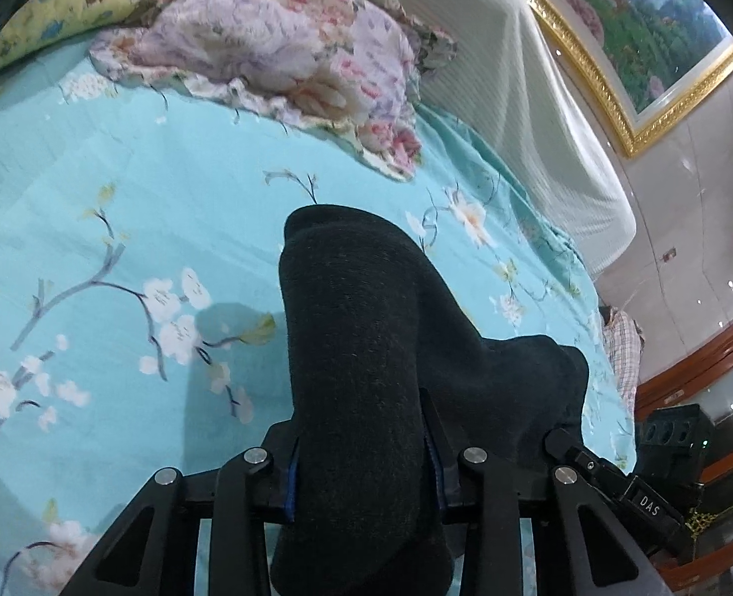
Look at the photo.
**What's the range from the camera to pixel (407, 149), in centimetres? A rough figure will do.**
Around 43 centimetres.

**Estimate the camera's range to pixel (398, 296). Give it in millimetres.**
It's 115 millimetres away.

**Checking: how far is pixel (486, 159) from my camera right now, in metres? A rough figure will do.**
About 0.53 metres from the camera.

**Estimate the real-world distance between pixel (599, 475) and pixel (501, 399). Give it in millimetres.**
About 101 millimetres apart.

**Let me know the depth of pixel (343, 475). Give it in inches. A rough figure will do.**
3 inches, roughly.

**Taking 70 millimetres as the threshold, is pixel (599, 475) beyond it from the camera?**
yes

